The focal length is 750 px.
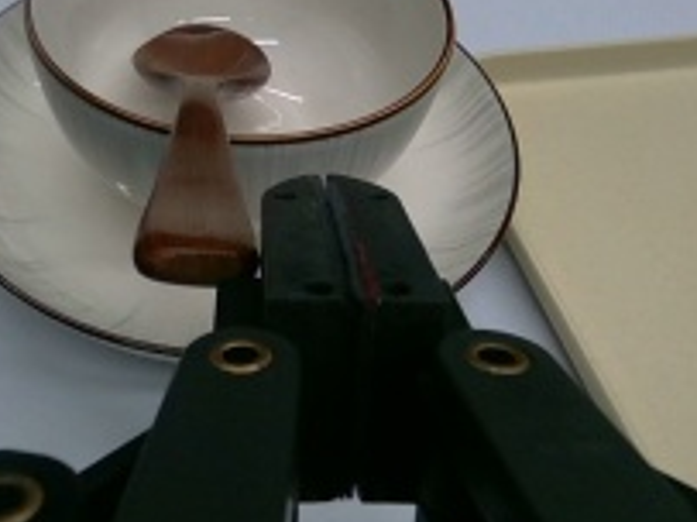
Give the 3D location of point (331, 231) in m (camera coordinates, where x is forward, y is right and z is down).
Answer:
(0.098, -0.002, -0.004)

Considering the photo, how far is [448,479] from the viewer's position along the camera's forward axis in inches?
2.87

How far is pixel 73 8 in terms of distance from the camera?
21.8cm

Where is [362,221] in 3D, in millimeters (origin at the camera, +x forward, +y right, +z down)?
(99, 2, -5)

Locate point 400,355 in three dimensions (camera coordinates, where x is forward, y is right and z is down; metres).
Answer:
(0.080, 0.005, 0.010)

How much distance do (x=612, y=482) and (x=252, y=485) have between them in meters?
0.026

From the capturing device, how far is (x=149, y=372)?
200 mm

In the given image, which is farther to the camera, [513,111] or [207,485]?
[513,111]

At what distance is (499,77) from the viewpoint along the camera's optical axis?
0.294 metres

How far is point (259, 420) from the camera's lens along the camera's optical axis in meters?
0.063

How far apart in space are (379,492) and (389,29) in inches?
7.37

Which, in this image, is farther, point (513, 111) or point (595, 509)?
point (513, 111)

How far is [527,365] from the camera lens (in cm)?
7.3

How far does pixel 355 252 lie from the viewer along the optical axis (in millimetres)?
90

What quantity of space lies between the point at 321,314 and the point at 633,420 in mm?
160

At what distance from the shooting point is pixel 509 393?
0.068 metres

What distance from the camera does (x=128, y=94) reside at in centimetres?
22.6
